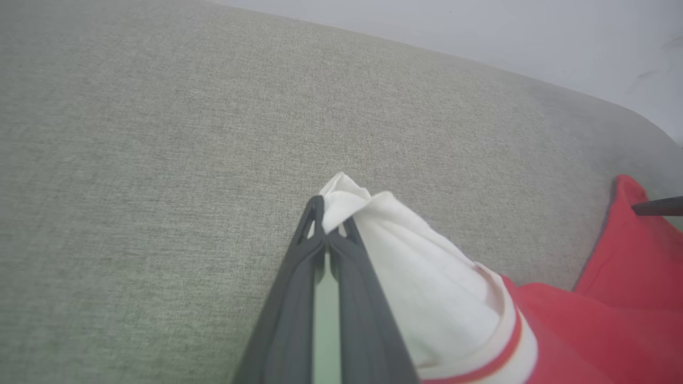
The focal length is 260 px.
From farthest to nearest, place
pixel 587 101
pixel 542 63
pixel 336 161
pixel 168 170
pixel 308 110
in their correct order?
pixel 542 63
pixel 587 101
pixel 308 110
pixel 336 161
pixel 168 170

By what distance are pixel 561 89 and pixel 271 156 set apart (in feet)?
1.538

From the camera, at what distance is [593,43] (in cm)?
52.6

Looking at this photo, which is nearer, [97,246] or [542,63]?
[97,246]

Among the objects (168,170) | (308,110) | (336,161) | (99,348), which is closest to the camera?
(99,348)

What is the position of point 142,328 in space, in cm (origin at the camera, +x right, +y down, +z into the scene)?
(-8.6, 6.3, 11.1)

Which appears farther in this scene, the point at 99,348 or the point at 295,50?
the point at 295,50

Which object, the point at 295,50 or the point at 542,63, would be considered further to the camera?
the point at 542,63

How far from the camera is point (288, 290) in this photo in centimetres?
6.3

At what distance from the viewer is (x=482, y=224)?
0.184m

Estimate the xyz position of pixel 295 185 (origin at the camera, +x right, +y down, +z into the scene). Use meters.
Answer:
(-0.028, 0.001, 0.166)

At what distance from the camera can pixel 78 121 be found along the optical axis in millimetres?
157

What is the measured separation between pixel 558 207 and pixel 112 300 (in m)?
0.305

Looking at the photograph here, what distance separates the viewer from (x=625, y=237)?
0.214m

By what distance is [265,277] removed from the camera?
5.23 inches

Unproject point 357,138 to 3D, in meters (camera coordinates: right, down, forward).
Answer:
(0.014, -0.035, 0.202)

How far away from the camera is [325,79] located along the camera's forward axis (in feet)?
0.785

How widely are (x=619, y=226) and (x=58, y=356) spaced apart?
1.267 ft

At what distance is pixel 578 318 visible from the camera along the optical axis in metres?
0.161

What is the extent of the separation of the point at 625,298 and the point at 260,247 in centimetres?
26.4

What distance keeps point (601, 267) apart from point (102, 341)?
1.025 feet

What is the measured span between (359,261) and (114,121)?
0.185 m

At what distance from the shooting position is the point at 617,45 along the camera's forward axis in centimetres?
52.9
